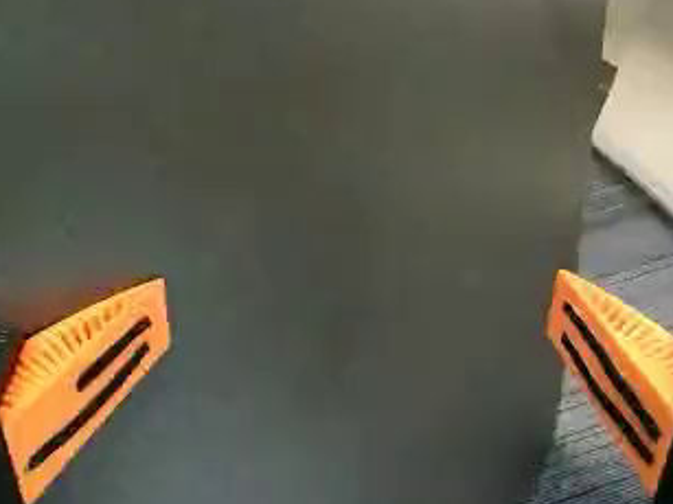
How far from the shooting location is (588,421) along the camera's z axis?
3.401ft

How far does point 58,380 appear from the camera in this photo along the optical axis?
0.441 ft

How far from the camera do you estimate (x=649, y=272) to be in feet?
4.01

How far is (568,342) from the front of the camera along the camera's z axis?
0.17 m

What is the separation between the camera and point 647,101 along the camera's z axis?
1.32 m

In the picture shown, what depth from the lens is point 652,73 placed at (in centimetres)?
129.4

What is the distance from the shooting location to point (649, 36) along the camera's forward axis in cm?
126.7

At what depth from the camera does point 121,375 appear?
170mm

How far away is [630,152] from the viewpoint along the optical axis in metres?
1.41
